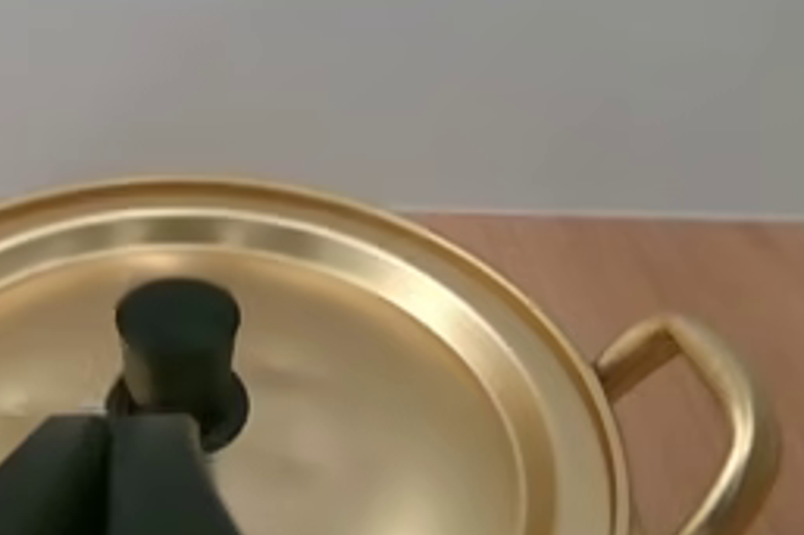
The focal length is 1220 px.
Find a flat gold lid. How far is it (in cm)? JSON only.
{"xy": [417, 489], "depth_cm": 21.8}
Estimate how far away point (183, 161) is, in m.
0.435
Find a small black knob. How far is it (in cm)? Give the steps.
Pixel: (183, 342)
Edge pixels: (123, 368), (232, 360)
Size in the image = sqrt((232 - 123)^2 + (368 - 360)^2) = 109 px
Actual size ≈ 1.9 cm
Distance = focal length * actual size / size in the image = 1220 * 1.9 / 109 = 21.3 cm
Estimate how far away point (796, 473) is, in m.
0.331
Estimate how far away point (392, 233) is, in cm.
28.5
